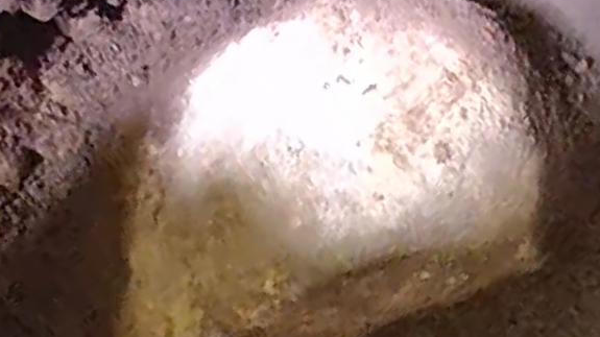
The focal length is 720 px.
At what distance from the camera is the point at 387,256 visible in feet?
1.309

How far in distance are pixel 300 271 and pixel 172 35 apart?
0.253 m

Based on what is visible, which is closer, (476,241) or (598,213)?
(476,241)

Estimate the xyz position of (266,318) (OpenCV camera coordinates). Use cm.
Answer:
(-2.0, 9.2, 44.3)

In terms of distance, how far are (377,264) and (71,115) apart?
31.4 centimetres

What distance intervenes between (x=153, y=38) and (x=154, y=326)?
0.770ft

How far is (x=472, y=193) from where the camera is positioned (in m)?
0.388

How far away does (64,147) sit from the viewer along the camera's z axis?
58.9cm

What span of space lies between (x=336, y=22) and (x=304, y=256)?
14.9cm

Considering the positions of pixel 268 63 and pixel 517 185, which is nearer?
pixel 517 185

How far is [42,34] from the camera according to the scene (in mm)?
576

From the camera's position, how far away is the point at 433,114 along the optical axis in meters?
0.386

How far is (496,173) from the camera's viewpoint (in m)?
0.391

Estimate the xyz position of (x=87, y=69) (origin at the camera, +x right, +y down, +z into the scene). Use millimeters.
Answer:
(-176, -82, 596)

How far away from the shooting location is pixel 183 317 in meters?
0.468

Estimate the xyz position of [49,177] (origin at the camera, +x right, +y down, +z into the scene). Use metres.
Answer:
(-0.202, 0.007, 0.586)

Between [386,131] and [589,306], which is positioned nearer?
[386,131]

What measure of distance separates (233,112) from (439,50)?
143mm

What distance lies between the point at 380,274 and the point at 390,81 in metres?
0.112

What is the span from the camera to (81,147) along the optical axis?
23.32 inches

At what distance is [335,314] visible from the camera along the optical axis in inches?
17.88
